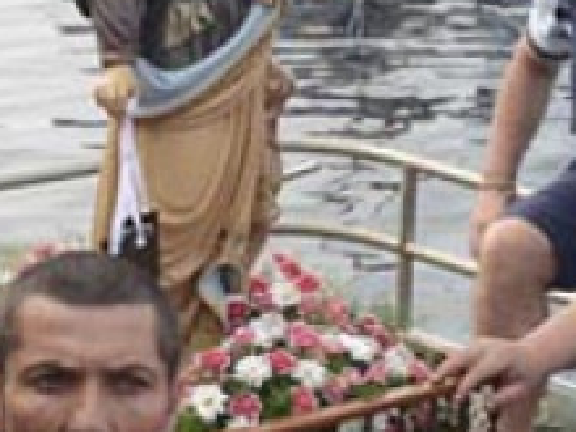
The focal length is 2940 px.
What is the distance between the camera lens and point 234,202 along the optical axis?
21.9 feet

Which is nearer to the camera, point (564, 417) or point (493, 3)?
point (564, 417)

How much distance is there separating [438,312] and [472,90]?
603 cm

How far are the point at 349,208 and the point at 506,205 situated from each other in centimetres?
897

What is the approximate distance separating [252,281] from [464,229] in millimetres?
8535

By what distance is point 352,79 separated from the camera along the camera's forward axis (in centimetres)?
1900

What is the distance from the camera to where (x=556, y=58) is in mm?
6345

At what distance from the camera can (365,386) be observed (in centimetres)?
613

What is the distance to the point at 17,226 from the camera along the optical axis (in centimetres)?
1496

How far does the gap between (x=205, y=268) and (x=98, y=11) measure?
643 mm

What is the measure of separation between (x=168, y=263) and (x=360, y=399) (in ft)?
2.32

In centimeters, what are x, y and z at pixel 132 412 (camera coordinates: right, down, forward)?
(-19, 24, 363)

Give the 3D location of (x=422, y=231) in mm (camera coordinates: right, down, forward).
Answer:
(685, 81, 14992)

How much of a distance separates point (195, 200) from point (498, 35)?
14.2 meters

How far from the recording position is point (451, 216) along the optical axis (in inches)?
601

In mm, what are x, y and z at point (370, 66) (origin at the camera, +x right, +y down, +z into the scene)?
(542, -984, 19442)

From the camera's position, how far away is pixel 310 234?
26.1ft

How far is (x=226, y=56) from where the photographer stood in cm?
655

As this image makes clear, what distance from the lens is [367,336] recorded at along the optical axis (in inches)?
250
